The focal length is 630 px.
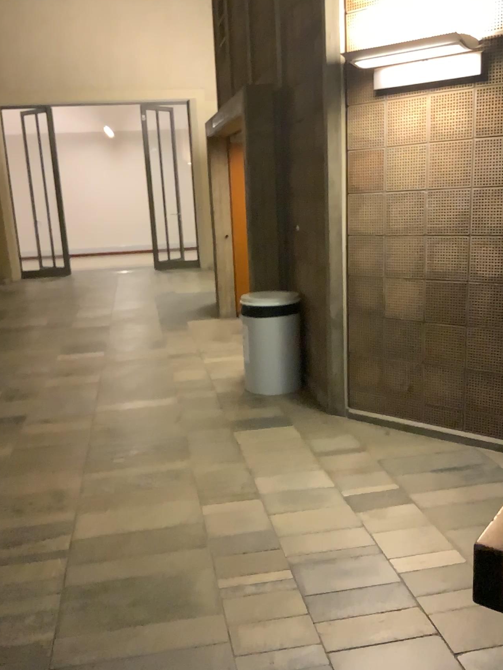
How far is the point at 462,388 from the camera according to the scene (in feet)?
12.1

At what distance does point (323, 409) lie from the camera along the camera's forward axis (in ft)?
14.4

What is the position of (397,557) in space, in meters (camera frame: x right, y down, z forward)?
(0.60, 0.92, 2.63)

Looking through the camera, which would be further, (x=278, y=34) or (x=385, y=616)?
(x=278, y=34)

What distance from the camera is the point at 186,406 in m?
4.52

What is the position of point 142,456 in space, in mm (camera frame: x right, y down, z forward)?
(-635, 711, 3708)

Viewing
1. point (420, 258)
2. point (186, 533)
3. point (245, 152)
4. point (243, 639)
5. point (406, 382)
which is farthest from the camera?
point (245, 152)

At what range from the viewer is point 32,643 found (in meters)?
2.22

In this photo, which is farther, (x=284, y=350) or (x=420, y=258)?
(x=284, y=350)

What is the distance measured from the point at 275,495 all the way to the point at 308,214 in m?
2.19

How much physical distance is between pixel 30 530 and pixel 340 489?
4.97 ft

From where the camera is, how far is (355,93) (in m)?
3.69

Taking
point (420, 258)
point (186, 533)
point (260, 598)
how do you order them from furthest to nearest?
point (420, 258) > point (186, 533) > point (260, 598)

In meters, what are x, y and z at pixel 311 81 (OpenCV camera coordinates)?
(0.40, -1.70, 4.22)

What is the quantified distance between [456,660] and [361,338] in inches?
88.3

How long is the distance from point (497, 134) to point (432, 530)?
6.54 ft

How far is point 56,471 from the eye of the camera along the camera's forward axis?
11.6ft

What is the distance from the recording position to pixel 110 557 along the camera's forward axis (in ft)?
8.88

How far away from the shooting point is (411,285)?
3732mm

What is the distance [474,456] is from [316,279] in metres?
1.62

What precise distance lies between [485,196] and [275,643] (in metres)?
2.42

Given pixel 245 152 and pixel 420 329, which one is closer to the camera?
pixel 420 329

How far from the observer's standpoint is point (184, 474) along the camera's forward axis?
11.4 feet
